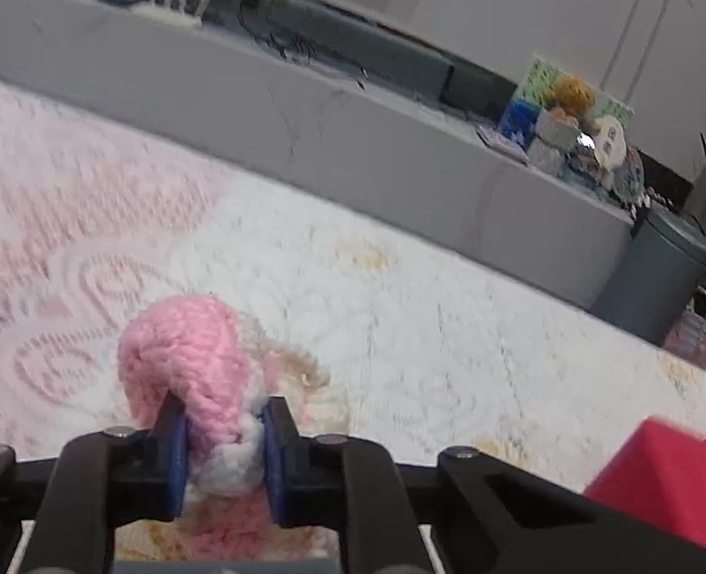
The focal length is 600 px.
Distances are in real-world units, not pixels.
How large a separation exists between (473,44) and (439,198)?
473 mm

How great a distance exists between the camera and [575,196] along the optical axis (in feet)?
5.09

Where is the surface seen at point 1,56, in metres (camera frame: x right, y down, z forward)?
(-0.998, -0.682, 1.436)

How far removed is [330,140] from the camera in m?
1.53

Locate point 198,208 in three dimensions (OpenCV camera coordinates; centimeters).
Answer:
(-9.6, -4.9, 36.5)

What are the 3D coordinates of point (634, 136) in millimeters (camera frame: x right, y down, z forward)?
(897, -448, 1689)

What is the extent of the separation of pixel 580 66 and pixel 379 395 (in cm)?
164.1

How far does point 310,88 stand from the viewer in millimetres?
1468

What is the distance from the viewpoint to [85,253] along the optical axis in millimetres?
276

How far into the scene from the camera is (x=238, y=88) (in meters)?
1.48

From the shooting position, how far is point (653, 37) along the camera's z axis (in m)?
1.54

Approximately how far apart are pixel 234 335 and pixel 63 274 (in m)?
0.17

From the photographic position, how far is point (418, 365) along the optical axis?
0.32m

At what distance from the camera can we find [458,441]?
27.6 centimetres

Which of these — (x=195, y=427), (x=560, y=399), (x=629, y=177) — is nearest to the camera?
(x=195, y=427)

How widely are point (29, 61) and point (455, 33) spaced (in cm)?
122.7

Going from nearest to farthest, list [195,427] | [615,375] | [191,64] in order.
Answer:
[195,427], [615,375], [191,64]

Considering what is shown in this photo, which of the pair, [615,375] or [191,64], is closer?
[615,375]

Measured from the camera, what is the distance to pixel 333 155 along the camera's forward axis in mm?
1546

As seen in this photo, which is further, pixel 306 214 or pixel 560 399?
pixel 306 214

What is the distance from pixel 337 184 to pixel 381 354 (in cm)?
130.7

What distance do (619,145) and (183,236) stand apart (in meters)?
1.64

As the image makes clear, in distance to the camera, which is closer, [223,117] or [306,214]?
[306,214]
